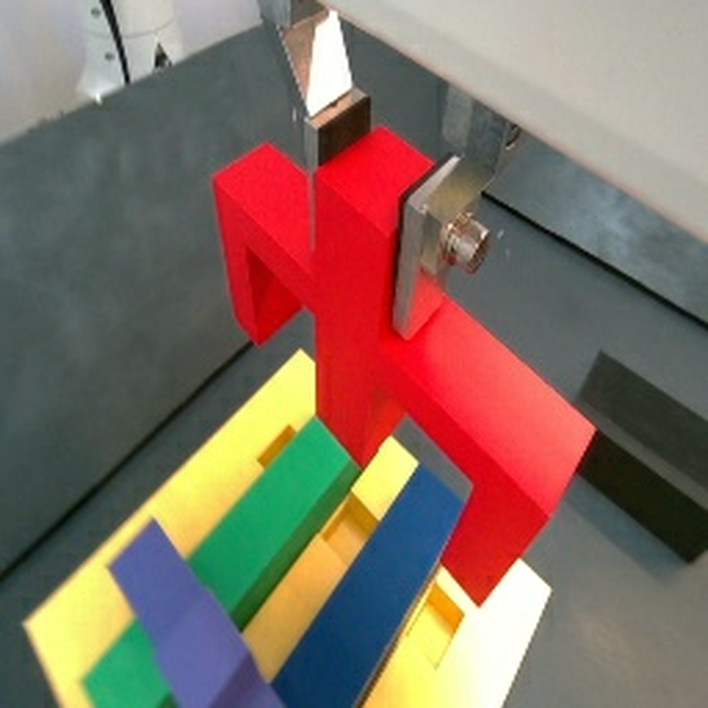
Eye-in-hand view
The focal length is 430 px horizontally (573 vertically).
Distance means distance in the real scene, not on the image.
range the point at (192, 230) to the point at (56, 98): 0.613 m
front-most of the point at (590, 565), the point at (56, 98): The point at (590, 565)
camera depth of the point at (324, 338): 0.167 m
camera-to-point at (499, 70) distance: 0.070 m
